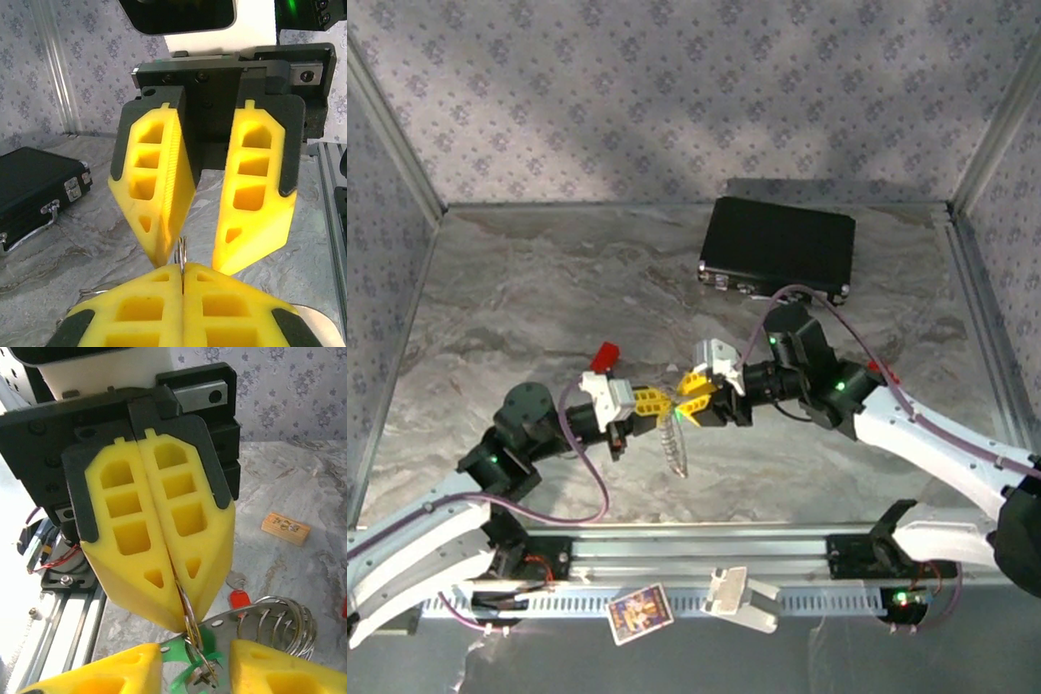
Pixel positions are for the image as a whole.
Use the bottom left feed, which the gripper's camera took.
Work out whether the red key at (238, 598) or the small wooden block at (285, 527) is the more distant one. the small wooden block
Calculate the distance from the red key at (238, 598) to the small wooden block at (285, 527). 13.1 centimeters
